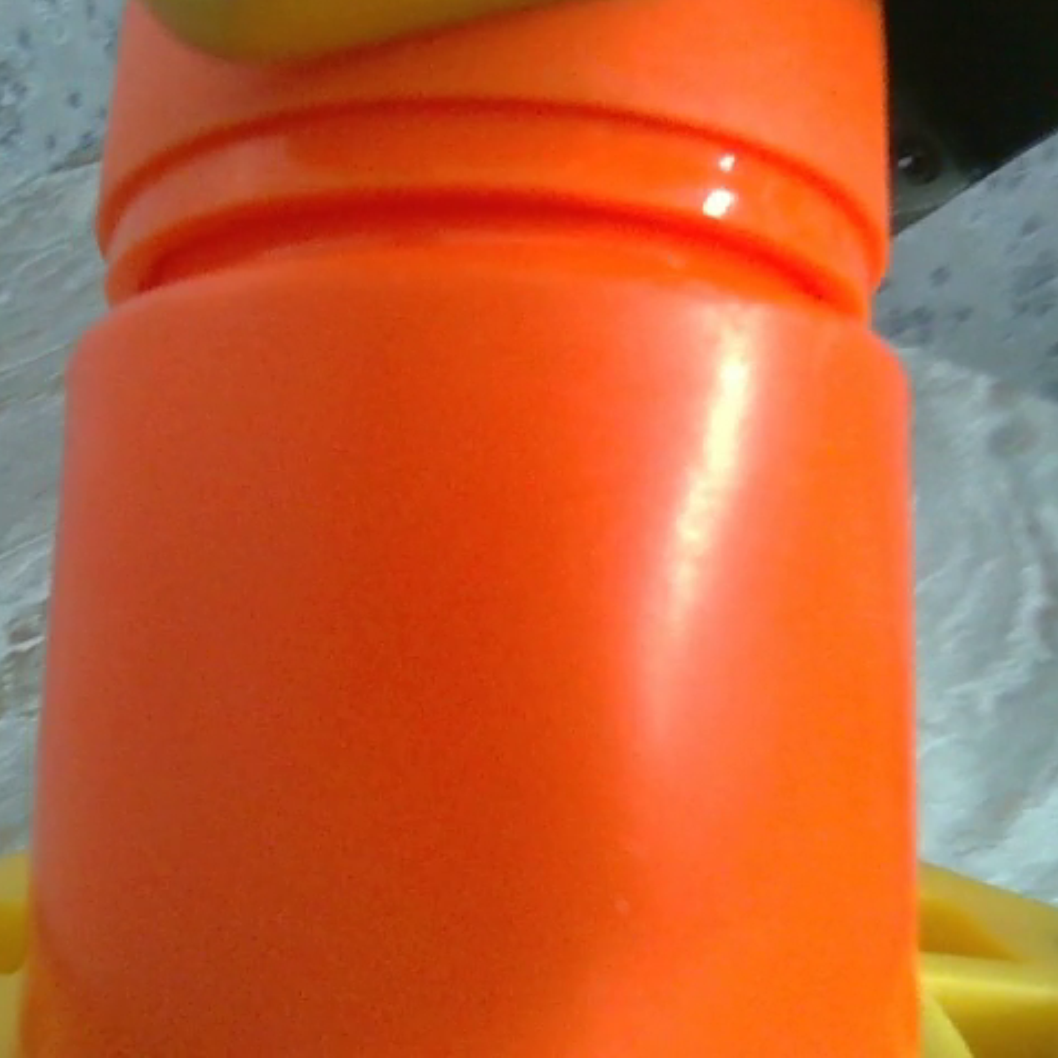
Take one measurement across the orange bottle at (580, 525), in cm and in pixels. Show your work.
Physical size ~ 5.7 cm
Opposite edges: (60, 525), (908, 525)
Size in pixels = 908 - 60 = 848 px
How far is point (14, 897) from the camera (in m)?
0.069
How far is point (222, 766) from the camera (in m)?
0.048
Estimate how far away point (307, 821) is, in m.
0.046
